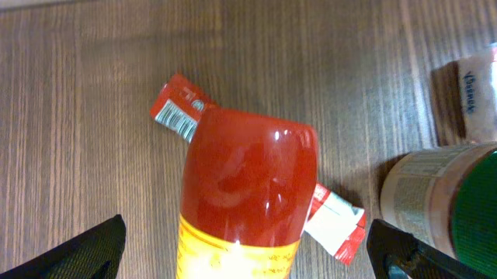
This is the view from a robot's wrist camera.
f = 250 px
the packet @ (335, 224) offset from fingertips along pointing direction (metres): 0.04
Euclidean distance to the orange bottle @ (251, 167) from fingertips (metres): 0.03
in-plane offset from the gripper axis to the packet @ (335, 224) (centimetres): right 5, down 3
